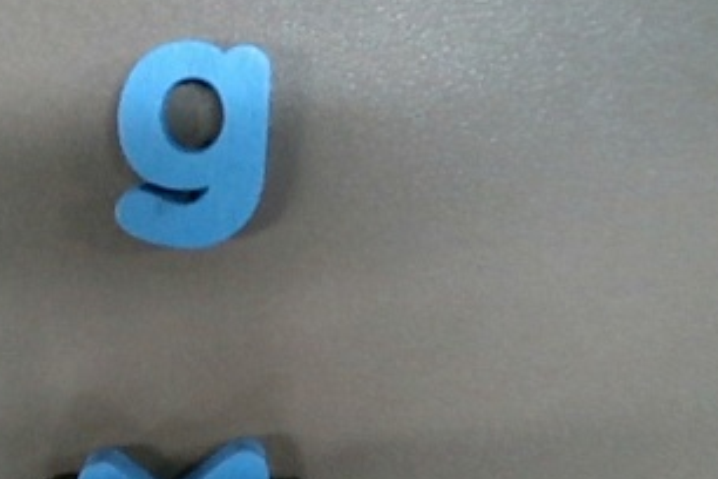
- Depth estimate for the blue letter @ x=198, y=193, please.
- Roughly 5.7 inches
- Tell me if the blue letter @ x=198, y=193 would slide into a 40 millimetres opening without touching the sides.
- Yep
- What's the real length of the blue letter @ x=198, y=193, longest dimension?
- Roughly 1.3 inches
